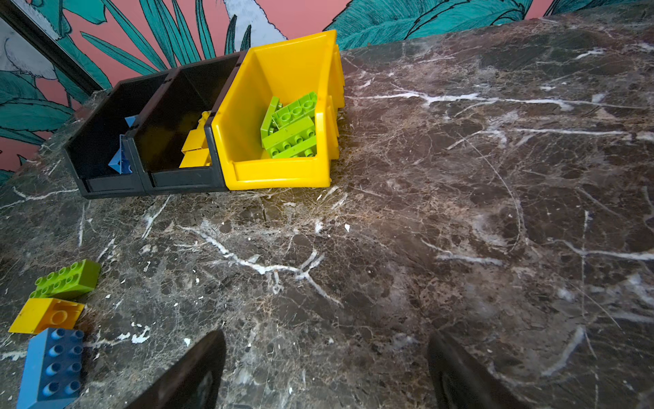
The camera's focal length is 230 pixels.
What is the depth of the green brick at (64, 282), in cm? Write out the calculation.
Physical size ≈ 3.6 cm
Opposite edges: (59, 270), (71, 299)
Size in pixels = √((71 - 59)² + (299 - 270)²) = 31 px
Distance = focal length · physical size / size in pixels = 230 · 3.6 / 31 = 26.7 cm
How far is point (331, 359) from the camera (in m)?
0.180
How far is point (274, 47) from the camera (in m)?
0.291
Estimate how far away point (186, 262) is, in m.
0.261
